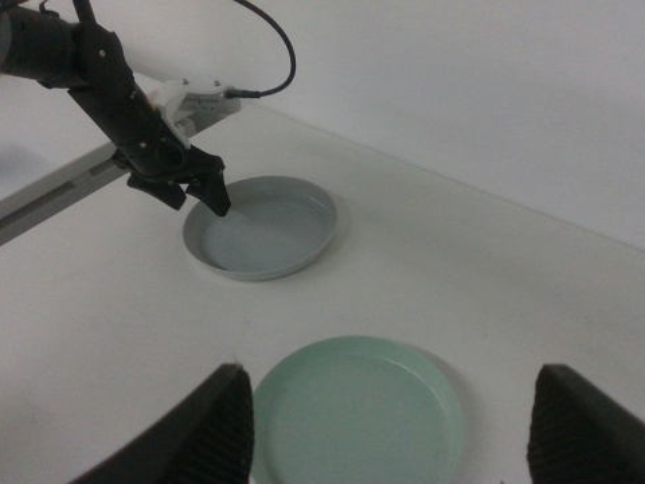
Operator: Which is nearer to us in this shot, the green bowl near (360, 402) or the surface at (343, 82)?
Robot: green bowl near (360, 402)
Operator: Which is nearer to us in this shot, the surface at (595, 399) or the grey-blue bowl near (261, 230)?
Robot: surface at (595, 399)
Operator: Which is nearer to us in this shot, the surface at (582, 148) or the surface at (327, 89)?
Robot: surface at (582, 148)
Operator: Which is nearer to us in this shot, the surface at (152, 359) or the surface at (585, 421)?
Robot: surface at (585, 421)
Operator: Is the surface at (257, 187) in excess of 32 centimeters from the lens?
Robot: yes
Operator: Could you tell me how far apart the grey-blue bowl near (261, 230) and the green bowl near (360, 402) really are? [cm]
Robot: 27.9
